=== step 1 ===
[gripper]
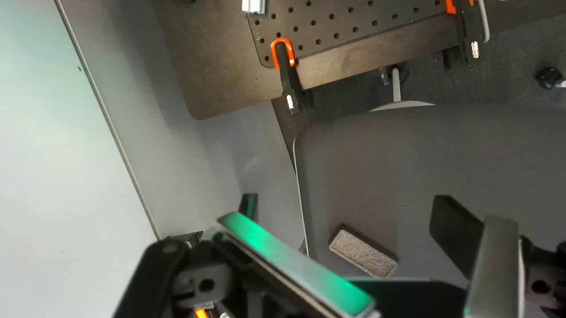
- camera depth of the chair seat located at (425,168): 22.4 inches
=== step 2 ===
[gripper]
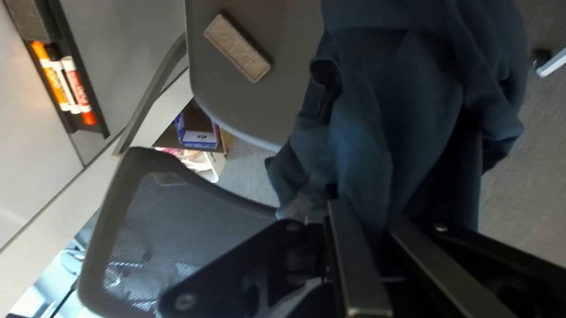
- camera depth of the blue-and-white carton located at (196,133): 59.1 inches
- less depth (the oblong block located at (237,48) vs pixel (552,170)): the oblong block located at (237,48)
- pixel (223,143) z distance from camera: 59.9 inches
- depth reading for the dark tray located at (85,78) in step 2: 20.7 inches
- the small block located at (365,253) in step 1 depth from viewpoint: 24.1 inches
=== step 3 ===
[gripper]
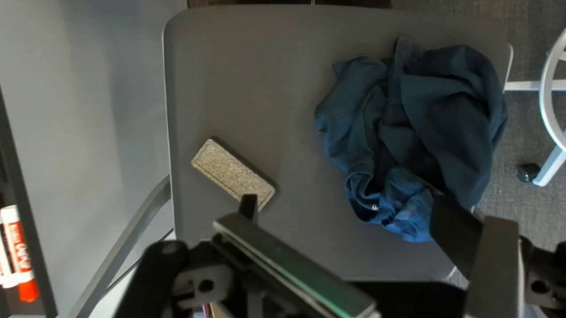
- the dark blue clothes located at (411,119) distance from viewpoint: 16.4 inches
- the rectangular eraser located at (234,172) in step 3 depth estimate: 19.2 inches
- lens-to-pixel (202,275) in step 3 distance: 4.2 inches
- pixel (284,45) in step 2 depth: 23.3 inches
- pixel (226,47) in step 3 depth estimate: 18.7 inches
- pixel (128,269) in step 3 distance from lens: 28.9 inches
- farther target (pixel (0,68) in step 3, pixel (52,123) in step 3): pixel (52,123) in step 3
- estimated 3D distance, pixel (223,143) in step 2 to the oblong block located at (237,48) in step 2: 38.1 inches
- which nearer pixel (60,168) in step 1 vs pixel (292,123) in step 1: pixel (60,168) in step 1
